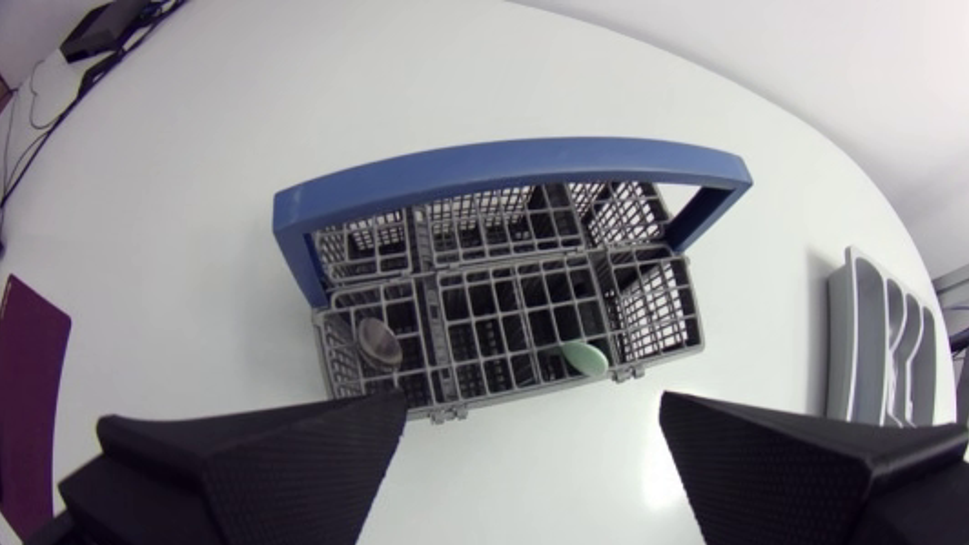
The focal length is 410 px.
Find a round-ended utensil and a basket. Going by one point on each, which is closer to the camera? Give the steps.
Round-ended utensil: pixel (381, 338), depth ~ 18.5 cm
Basket: pixel (512, 274), depth ~ 22.8 cm
Comparison: 18.5 < 22.8
Closer to the camera: round-ended utensil
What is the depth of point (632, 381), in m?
0.350
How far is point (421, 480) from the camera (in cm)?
28.9
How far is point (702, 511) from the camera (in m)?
0.080
